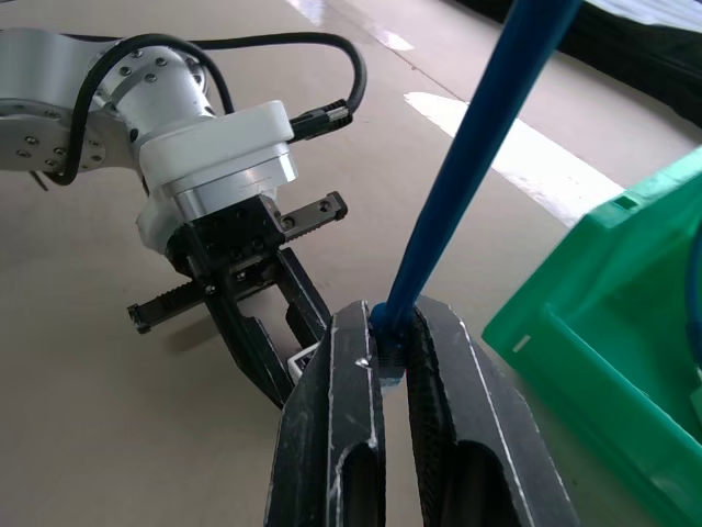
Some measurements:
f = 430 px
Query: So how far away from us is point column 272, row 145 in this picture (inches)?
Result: 6.7 inches
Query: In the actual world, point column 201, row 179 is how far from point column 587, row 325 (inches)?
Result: 8.2 inches
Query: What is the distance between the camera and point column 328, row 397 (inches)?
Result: 2.5 inches
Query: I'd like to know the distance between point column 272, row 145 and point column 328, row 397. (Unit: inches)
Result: 5.0 inches
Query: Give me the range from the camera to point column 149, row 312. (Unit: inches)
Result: 7.6 inches
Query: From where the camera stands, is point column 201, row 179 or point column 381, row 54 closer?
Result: point column 201, row 179
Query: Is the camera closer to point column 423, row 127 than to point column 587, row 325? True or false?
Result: false
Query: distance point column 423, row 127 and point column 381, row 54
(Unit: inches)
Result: 5.5 inches
